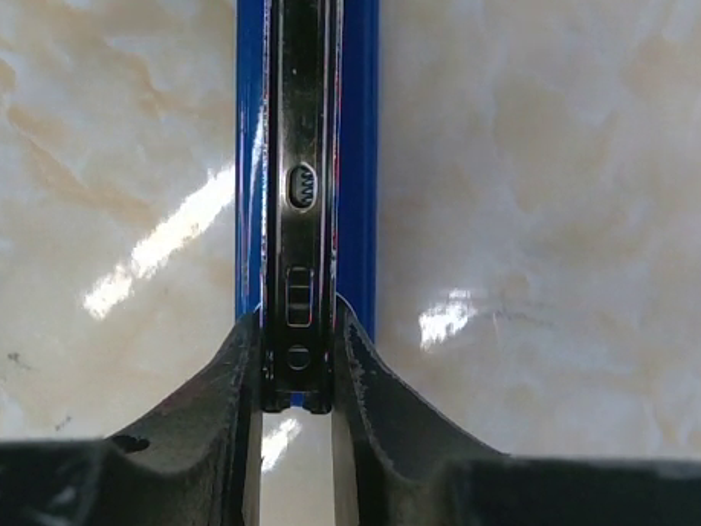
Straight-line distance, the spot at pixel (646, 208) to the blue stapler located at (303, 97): 9 centimeters.
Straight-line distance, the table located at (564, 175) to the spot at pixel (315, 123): 7 centimeters.
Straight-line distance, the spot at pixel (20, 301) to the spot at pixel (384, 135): 11 centimeters.
